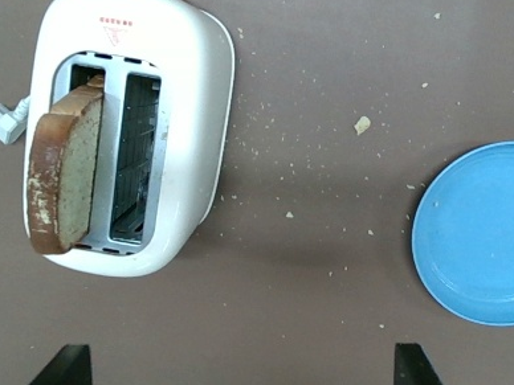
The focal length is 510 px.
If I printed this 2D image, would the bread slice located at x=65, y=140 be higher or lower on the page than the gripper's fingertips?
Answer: higher
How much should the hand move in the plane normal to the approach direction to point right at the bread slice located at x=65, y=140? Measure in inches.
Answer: left by 4.7, up by 2.4
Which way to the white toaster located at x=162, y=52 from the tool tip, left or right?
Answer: left
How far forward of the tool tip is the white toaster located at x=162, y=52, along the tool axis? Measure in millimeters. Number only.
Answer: 212
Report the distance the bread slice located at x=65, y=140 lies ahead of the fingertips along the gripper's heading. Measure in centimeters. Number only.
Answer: 15.6
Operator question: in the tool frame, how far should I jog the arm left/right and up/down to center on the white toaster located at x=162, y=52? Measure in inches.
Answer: left by 2.8, up by 4.8
